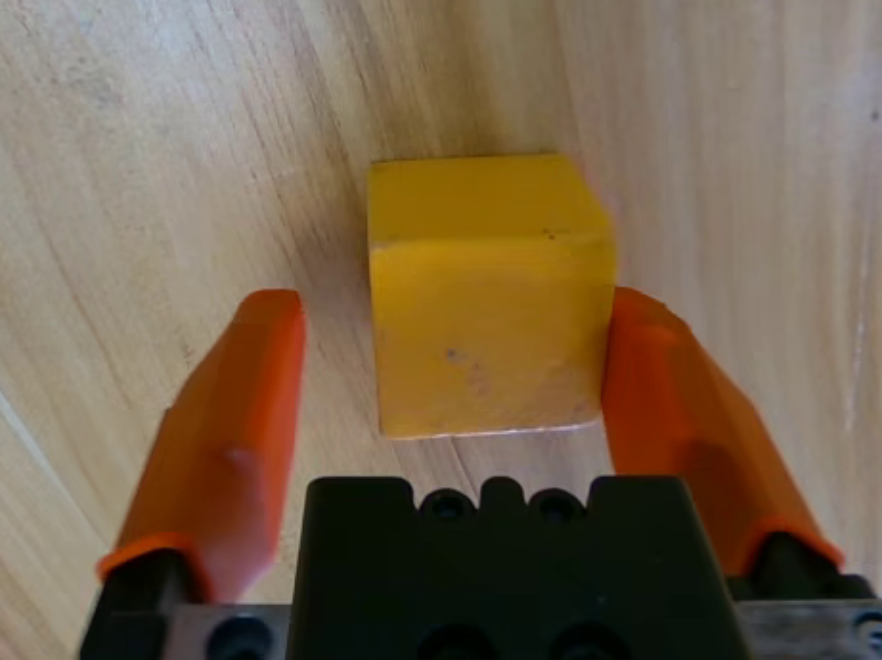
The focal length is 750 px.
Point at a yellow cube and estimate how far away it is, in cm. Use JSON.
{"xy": [490, 247], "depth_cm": 11.9}
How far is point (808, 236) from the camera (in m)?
0.166
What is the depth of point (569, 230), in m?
0.120
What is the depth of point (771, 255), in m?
0.168
